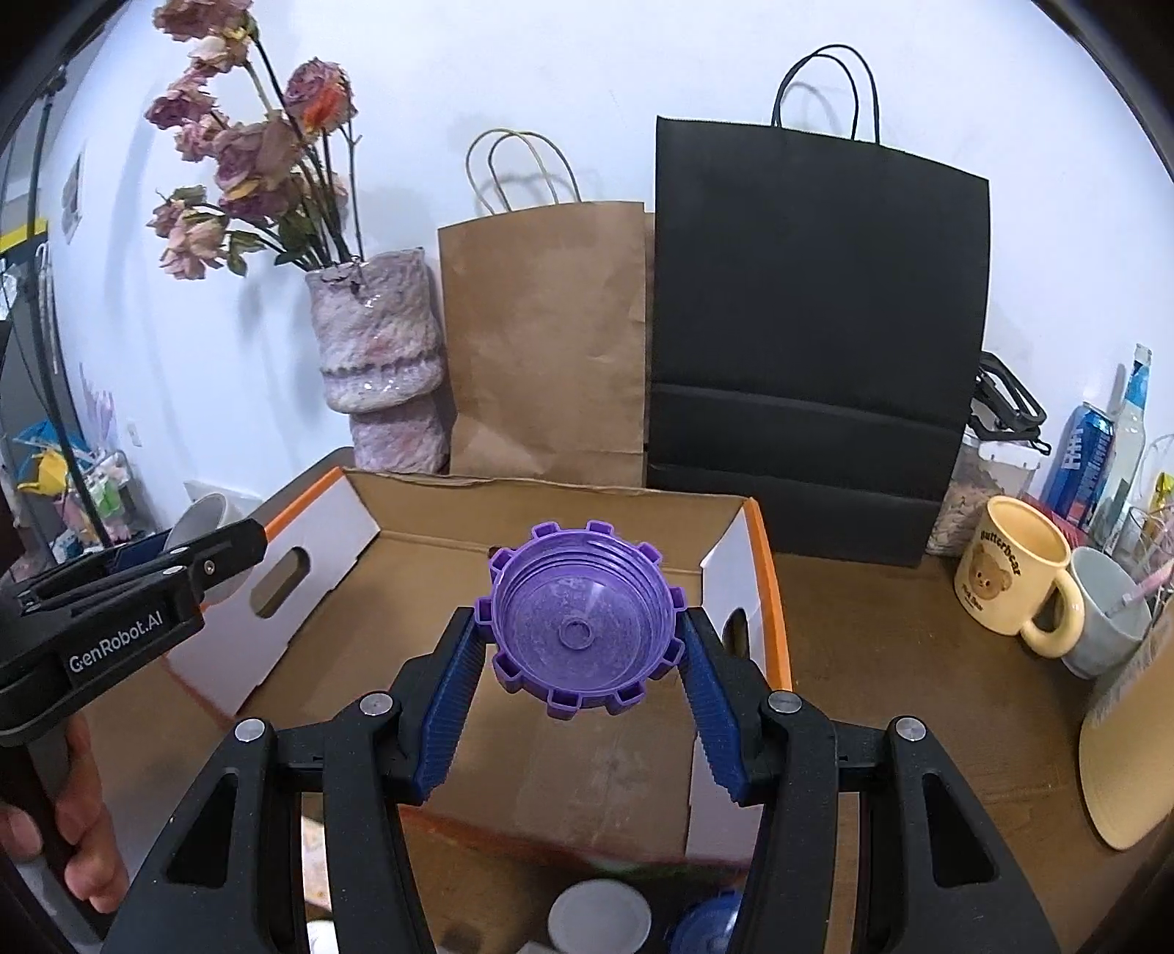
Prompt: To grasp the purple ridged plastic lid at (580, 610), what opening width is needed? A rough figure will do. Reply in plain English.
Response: To fit around the purple ridged plastic lid at (580, 610), the fingers should spread 5 cm.

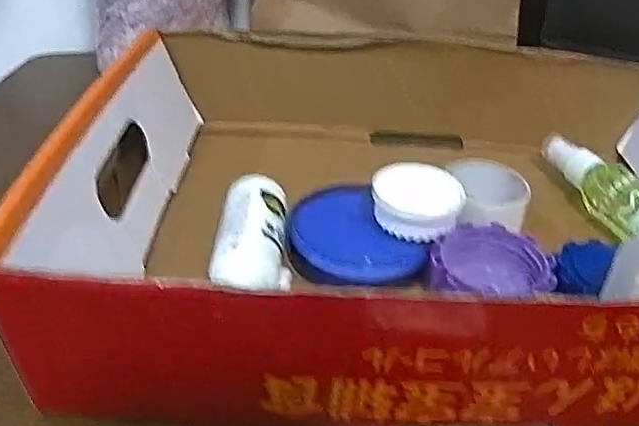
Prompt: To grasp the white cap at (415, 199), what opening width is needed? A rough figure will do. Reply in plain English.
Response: To fit around the white cap at (415, 199), the fingers should spread 4 cm.

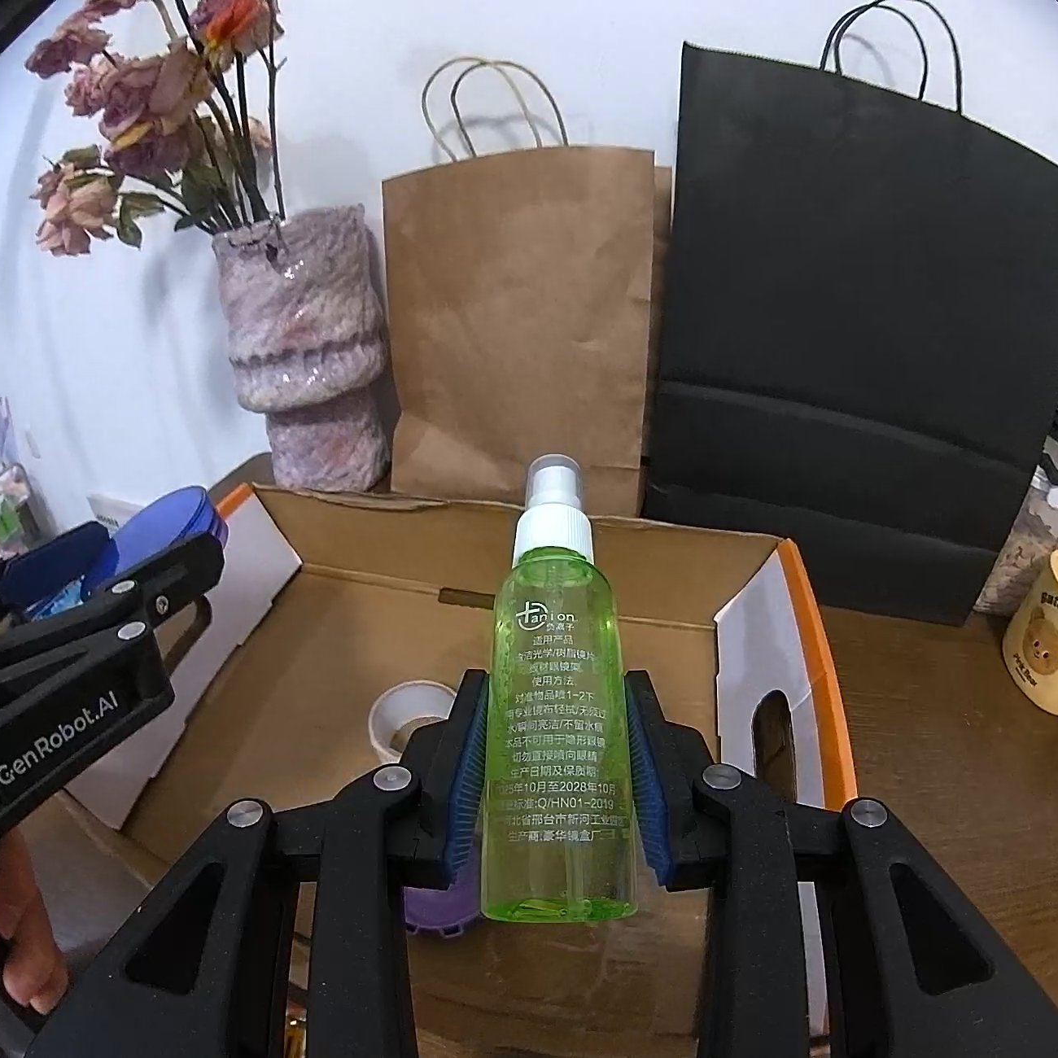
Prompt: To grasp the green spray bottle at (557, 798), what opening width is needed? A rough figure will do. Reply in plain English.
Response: To fit around the green spray bottle at (557, 798), the fingers should spread 3 cm.

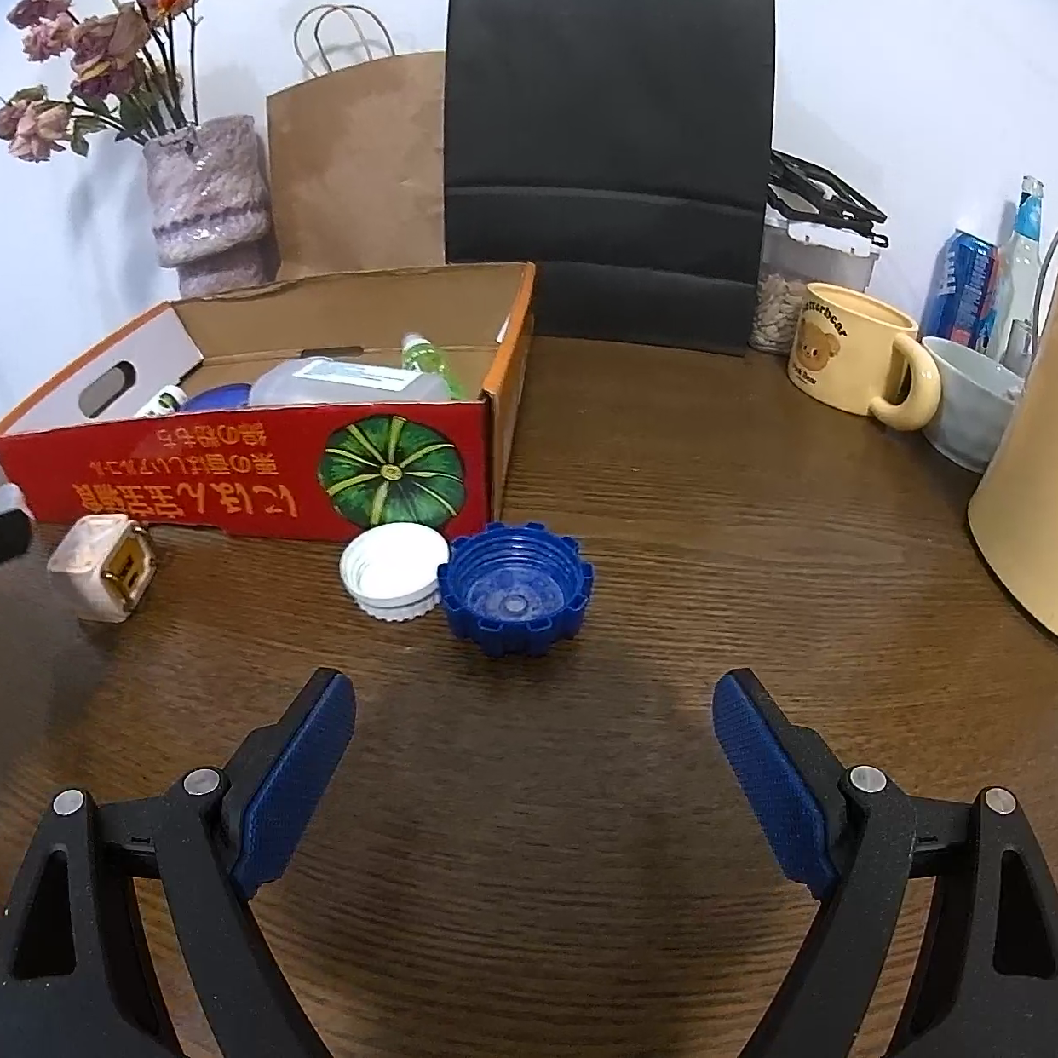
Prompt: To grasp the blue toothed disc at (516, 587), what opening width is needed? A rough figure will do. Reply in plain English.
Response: To fit around the blue toothed disc at (516, 587), the fingers should spread 5 cm.

